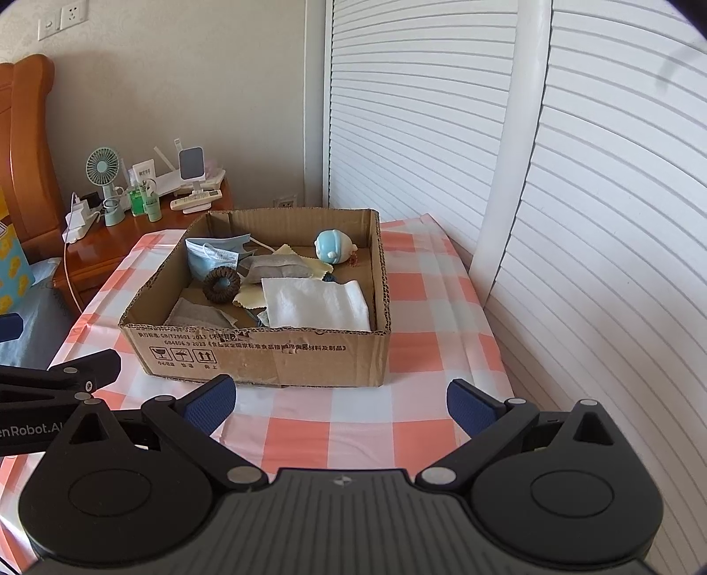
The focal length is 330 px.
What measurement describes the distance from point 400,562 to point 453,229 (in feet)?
1.873

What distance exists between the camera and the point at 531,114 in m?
0.286

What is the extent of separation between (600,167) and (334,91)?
831mm

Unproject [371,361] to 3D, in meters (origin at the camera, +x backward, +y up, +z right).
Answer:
(-0.281, -0.050, 0.025)

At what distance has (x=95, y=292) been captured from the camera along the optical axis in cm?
60.6

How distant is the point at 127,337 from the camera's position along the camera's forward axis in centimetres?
26.7

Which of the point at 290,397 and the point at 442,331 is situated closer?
the point at 290,397

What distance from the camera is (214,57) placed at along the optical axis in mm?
717

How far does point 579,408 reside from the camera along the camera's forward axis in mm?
73

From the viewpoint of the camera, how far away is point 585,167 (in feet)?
0.818

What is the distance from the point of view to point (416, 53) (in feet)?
1.546

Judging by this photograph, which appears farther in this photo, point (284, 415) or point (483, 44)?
point (483, 44)

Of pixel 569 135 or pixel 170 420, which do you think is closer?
pixel 170 420

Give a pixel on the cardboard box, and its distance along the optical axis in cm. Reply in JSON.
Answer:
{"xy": [265, 354], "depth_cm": 27.6}

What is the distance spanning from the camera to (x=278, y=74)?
82.6cm

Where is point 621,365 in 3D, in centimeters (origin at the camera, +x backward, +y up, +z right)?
(-25.6, -6.6, 30.0)

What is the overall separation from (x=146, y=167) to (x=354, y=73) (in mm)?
568

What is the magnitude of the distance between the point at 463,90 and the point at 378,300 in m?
0.369
